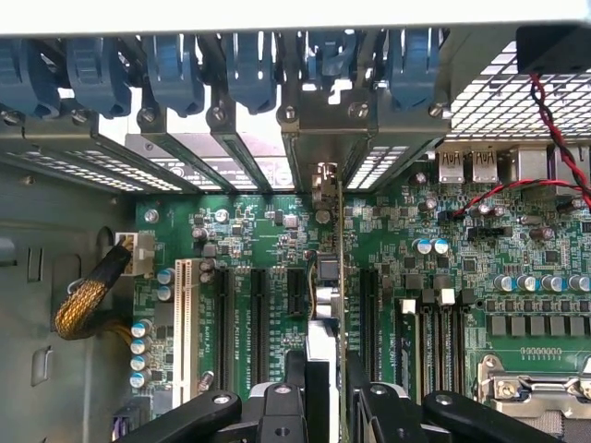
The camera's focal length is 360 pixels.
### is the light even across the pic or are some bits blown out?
it's uneven, with blown-out white patches near the top and the left side in shadow.

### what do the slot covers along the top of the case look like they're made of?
they look like they're made of metal.

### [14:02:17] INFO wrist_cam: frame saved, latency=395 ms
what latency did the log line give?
395 ms

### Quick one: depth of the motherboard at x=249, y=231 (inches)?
8.3

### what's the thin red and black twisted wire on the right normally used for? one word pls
power

